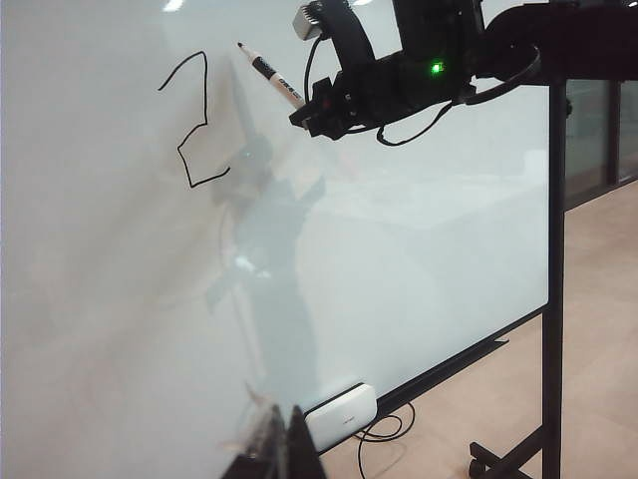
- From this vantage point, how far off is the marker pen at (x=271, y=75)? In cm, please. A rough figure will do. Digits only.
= 50
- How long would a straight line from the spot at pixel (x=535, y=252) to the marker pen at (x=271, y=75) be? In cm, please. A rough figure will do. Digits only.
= 71
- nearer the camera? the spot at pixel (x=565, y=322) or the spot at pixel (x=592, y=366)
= spot at pixel (x=592, y=366)
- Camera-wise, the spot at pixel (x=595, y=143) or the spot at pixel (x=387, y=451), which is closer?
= spot at pixel (x=387, y=451)
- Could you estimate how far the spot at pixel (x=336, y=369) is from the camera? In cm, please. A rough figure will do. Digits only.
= 71
